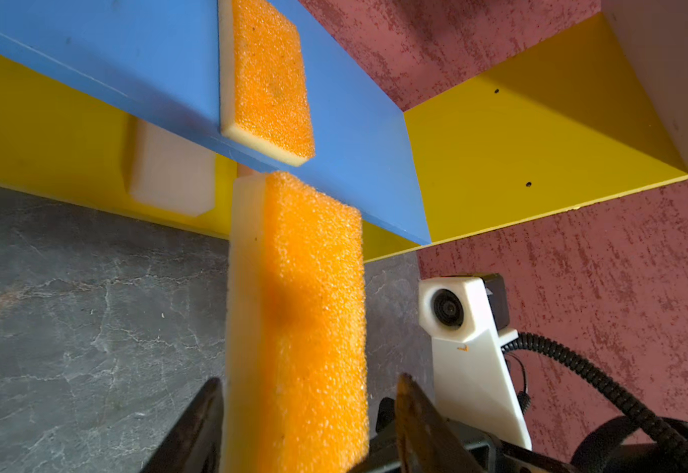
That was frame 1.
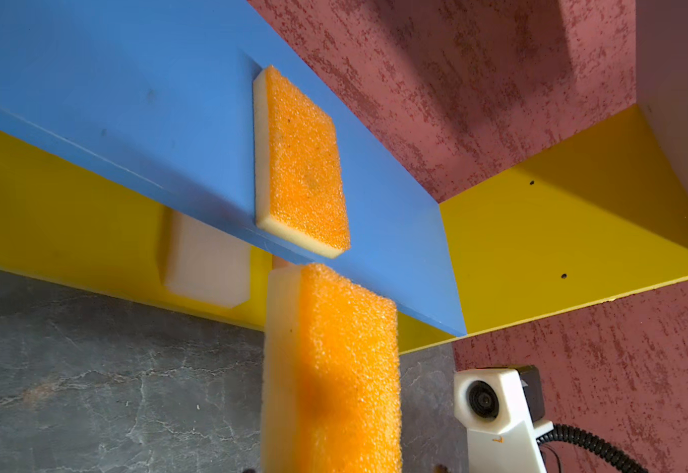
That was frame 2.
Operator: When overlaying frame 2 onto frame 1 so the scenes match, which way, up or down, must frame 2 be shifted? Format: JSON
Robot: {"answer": "up"}
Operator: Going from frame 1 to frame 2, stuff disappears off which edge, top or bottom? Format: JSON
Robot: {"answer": "bottom"}
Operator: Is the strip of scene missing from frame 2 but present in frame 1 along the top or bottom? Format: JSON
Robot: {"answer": "bottom"}
